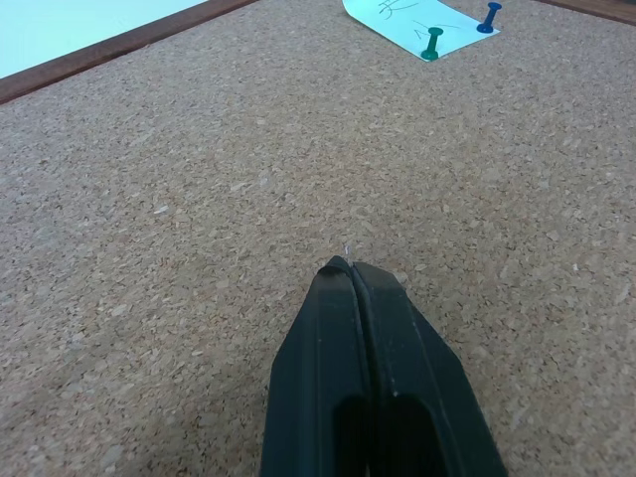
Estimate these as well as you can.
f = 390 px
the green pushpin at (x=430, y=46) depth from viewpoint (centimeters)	18
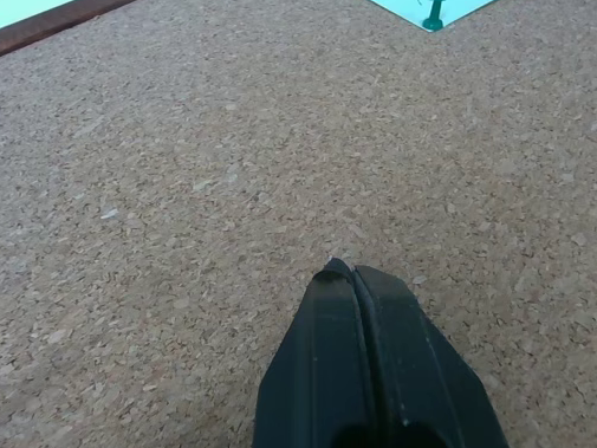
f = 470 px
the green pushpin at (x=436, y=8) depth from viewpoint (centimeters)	18
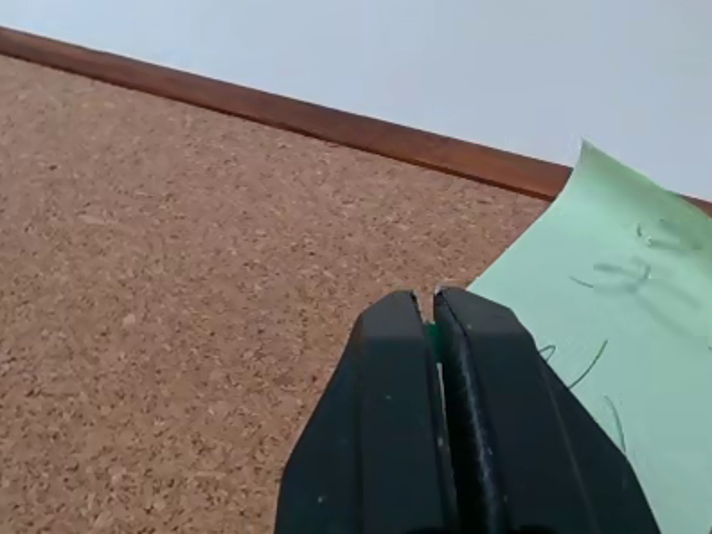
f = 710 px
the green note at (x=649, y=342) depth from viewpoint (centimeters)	14
